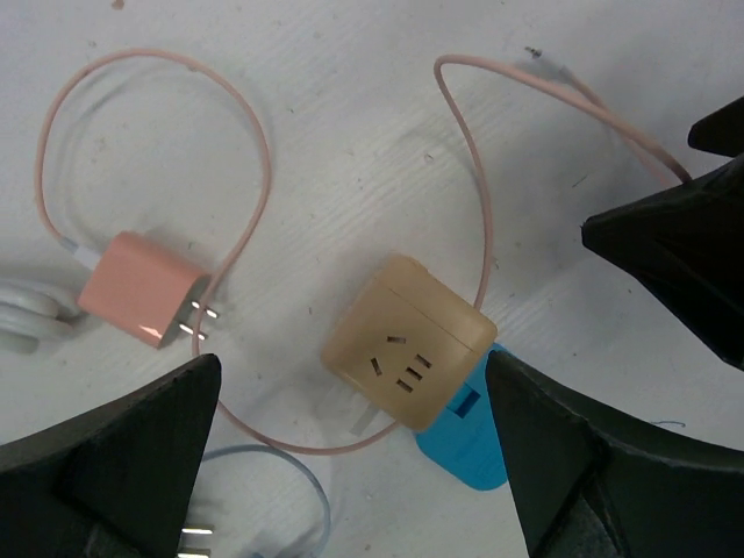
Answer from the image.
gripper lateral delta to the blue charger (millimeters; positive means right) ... 48
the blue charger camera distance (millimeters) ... 219
